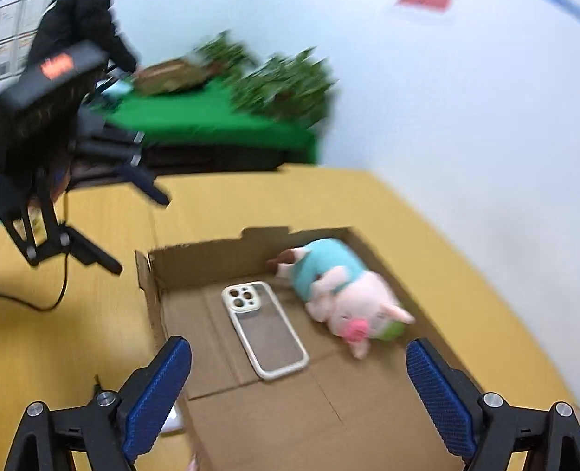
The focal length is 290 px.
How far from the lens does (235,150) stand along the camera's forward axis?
1.115 meters

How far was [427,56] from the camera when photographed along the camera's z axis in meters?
0.689

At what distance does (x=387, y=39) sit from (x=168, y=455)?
119.5 centimetres

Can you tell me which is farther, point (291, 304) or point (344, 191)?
point (344, 191)

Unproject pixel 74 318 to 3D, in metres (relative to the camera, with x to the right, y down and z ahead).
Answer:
(-0.288, 0.104, 0.288)

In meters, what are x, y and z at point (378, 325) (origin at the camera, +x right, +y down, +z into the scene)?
(0.117, 0.117, 0.350)

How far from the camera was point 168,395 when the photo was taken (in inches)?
3.37

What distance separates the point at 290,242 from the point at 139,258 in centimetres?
22.3

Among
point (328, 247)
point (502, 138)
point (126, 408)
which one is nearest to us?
point (126, 408)

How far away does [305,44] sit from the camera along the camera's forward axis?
119.2 cm

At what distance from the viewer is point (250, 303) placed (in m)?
0.381

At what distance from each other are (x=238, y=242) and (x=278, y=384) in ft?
0.645

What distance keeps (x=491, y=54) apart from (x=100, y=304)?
1.014 metres

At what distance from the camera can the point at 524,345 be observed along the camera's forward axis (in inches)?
18.79

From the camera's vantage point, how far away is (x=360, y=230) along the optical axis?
63.8 centimetres

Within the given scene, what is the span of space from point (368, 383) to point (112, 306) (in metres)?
0.361

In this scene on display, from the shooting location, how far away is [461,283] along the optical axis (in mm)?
596

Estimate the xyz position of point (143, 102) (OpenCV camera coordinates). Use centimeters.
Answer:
(-63.7, -58.6, 103.1)

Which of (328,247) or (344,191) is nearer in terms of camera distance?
(328,247)

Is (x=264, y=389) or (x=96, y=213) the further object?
(x=96, y=213)

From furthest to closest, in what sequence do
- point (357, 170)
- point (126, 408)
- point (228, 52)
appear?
point (228, 52) → point (357, 170) → point (126, 408)

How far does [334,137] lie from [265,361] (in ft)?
3.218

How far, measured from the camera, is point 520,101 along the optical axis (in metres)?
0.483
